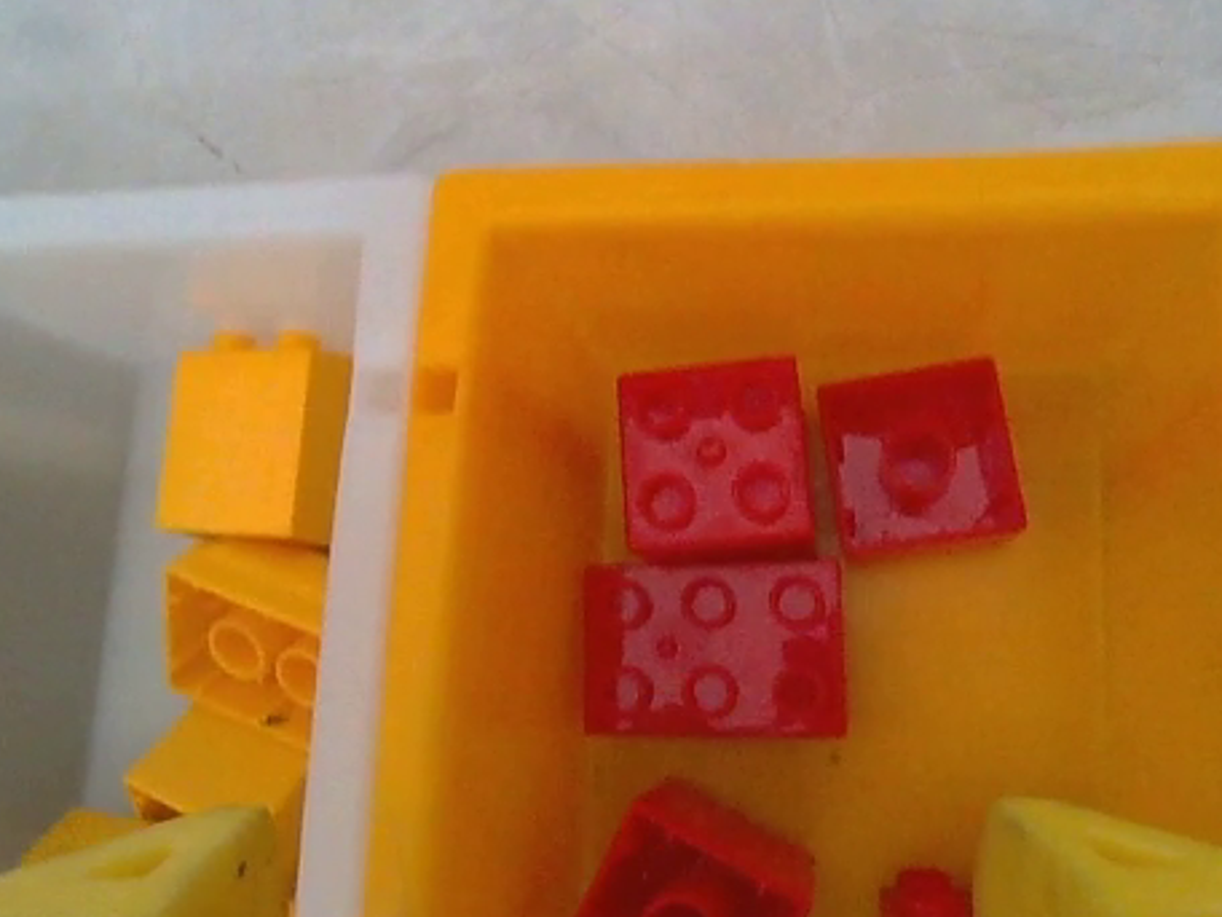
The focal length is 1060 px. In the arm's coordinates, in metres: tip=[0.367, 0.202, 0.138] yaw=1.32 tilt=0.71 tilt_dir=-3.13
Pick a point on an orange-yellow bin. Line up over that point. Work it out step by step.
Orange-yellow bin: pixel (489, 620)
Going straight down, the gripper lands at: (761, 771)
Offset right in the image ≈ -0.034 m
Offset up in the image ≈ 0.026 m
Image right, in the arm's axes = (cos(yaw), sin(yaw)) = (cos(1.32), sin(1.32)) = (0.248, 0.969)
Image up, in the arm's axes = (-sin(yaw), cos(yaw)) = (-0.969, 0.248)
Move = offset right × image right + offset up × image up = -0.034 × (0.248, 0.969) + 0.026 × (-0.969, 0.248) = (-0.034, -0.026) m
New position = tip + move = (0.367, 0.202) + (-0.034, -0.026) = (0.333, 0.176) m
Length of the move = √((-0.034)² + (-0.026)²) = 0.043 m
Already lined up (within 0.02 m)? 0.043 ≥ 0.02, so no
